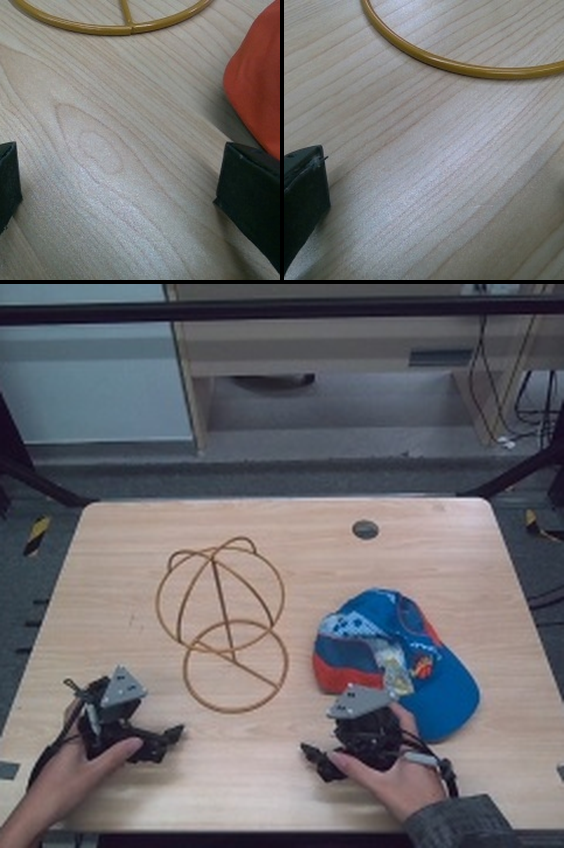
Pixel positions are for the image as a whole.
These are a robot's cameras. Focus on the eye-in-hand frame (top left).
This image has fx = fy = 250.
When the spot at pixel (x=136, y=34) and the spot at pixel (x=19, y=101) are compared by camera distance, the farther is the spot at pixel (x=136, y=34).
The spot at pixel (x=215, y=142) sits 11.9 centimetres from the camera.
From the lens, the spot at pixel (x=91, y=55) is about 13.6 centimetres away.
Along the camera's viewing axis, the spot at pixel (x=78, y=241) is 9.0 centimetres out.
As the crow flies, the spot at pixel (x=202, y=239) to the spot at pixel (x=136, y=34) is 11.3 centimetres.
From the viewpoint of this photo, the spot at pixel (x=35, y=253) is 8.5 centimetres away.
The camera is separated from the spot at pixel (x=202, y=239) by 9.8 centimetres.
